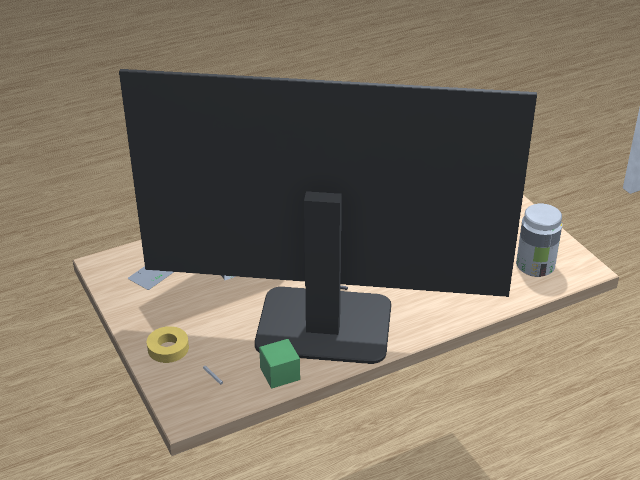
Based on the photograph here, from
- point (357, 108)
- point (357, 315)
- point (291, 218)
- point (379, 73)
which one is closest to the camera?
point (357, 108)

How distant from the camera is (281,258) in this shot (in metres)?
1.702

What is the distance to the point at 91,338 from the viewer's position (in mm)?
3043

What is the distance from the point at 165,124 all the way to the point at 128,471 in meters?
1.343

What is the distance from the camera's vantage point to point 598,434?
274.5 cm

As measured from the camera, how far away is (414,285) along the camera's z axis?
1702 millimetres

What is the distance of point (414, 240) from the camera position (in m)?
1.647

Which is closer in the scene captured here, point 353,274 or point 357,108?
point 357,108

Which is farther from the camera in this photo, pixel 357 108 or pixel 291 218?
pixel 291 218

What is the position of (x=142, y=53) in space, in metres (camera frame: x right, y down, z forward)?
(-0.754, -0.792, 4.453)

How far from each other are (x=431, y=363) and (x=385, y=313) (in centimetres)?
120.1

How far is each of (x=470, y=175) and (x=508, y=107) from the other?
0.127 m

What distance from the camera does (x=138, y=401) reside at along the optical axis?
9.329 feet

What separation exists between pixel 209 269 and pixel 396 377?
128.8cm

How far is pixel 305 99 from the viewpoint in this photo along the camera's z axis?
1.517m

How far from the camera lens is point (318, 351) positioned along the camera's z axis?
5.645ft

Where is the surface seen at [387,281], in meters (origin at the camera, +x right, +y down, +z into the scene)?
(0.110, 0.067, 1.704)
